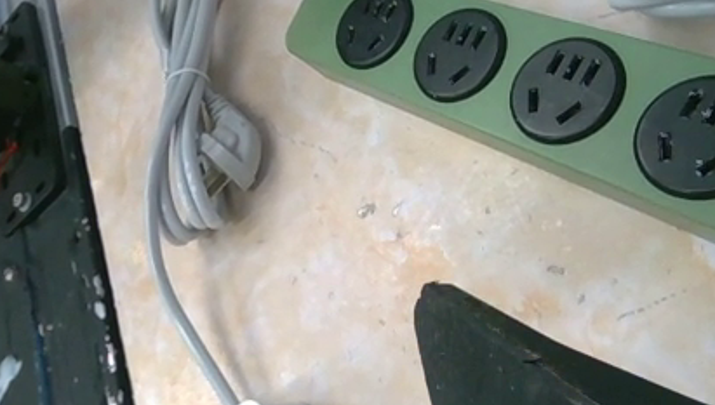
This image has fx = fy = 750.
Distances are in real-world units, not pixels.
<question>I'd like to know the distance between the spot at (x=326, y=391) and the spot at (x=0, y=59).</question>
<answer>around 0.352m</answer>
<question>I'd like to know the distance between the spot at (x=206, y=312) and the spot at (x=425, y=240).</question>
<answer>around 0.124m</answer>
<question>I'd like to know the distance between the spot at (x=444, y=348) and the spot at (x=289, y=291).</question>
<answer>around 0.211m</answer>
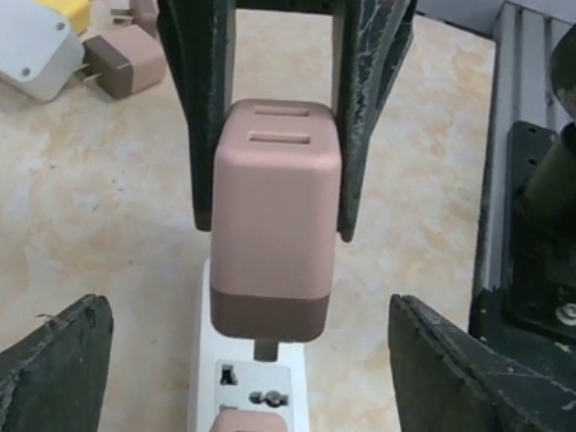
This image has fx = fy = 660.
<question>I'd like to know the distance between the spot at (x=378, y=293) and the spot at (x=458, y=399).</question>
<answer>around 0.280m</answer>
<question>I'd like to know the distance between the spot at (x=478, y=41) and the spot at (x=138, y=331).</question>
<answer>around 0.438m</answer>
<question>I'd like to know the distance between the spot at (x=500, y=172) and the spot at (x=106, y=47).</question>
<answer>around 0.286m</answer>
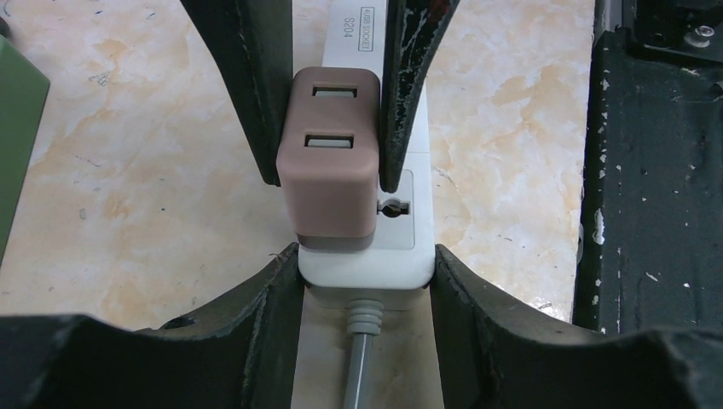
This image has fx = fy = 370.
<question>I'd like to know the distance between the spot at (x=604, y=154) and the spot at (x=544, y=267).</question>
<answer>around 0.075m</answer>
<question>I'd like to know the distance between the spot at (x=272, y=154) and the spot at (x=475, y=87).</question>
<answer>around 0.152m</answer>
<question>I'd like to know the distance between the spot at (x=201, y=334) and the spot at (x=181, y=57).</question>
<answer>around 0.206m</answer>
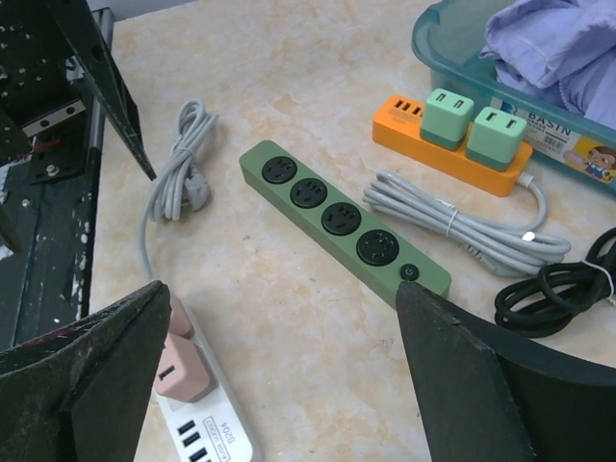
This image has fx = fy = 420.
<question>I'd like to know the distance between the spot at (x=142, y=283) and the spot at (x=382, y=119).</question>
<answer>around 0.301m</answer>
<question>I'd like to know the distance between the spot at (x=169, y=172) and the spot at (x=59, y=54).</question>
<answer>around 0.181m</answer>
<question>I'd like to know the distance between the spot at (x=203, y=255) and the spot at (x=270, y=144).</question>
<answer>around 0.139m</answer>
